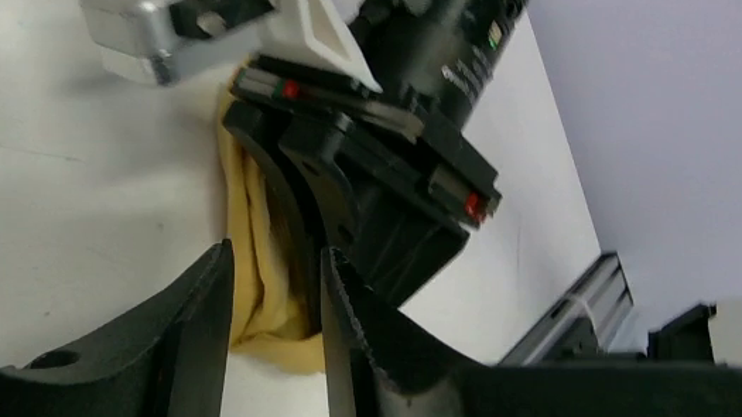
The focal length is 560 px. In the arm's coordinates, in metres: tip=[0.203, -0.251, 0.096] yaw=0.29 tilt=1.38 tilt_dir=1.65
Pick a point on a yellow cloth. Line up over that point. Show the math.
Yellow cloth: at (269, 330)
Where the gripper would land: (113, 300)
Gap right in the picture ≈ 0.066 m
Gap up in the picture ≈ -0.004 m
Picture right, in the arm's axes = (cos(yaw), sin(yaw)) = (cos(0.29), sin(0.29)) = (0.958, 0.286)
Picture up, in the arm's axes = (-sin(yaw), cos(yaw)) = (-0.286, 0.958)
Move = gap right × picture right + gap up × picture up = 0.066 × (0.958, 0.286) + (-0.004) × (-0.286, 0.958) = (0.064, 0.015) m
Target = tip + move = (0.203, -0.251) + (0.064, 0.015) = (0.267, -0.236) m
Length of the move = √(0.064² + 0.015²) = 0.066 m
Lined up before the move (within 0.02 m)? 0.066 ≥ 0.02, so no
